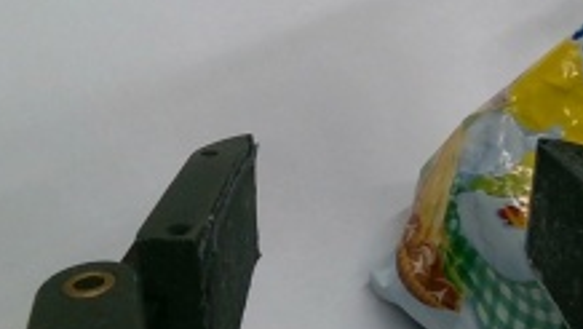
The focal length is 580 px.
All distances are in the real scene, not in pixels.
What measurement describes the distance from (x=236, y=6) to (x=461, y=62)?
0.427ft

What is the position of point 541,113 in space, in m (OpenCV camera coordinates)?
(0.082, -0.017, 0.184)

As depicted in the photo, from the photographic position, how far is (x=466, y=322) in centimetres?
19.5

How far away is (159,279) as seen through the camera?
76mm

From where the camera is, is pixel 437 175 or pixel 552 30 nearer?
pixel 437 175

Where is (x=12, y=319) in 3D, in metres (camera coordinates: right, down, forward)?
(-0.096, 0.054, 0.206)

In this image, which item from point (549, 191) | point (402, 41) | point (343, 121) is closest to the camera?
point (549, 191)

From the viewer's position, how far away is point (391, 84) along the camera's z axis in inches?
12.13

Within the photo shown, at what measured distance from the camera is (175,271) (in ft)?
0.247

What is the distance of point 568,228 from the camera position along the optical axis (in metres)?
0.089

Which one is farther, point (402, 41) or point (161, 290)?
point (402, 41)

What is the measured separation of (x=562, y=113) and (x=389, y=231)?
101 millimetres

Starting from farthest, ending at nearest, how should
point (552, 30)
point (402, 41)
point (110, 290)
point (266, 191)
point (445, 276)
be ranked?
1. point (552, 30)
2. point (402, 41)
3. point (266, 191)
4. point (445, 276)
5. point (110, 290)

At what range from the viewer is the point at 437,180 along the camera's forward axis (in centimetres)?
21.1

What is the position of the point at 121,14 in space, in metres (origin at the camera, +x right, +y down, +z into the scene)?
(-0.082, -0.073, 0.293)

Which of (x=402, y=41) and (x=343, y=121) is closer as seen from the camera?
(x=343, y=121)

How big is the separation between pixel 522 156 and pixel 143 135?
157mm

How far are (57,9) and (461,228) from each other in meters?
0.214

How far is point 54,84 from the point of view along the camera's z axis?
0.860ft

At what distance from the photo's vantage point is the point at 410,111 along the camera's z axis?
301 millimetres

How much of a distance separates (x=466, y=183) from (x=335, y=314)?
7.7 centimetres

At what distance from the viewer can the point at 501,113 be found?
19.5cm

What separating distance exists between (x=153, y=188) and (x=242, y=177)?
0.507 feet
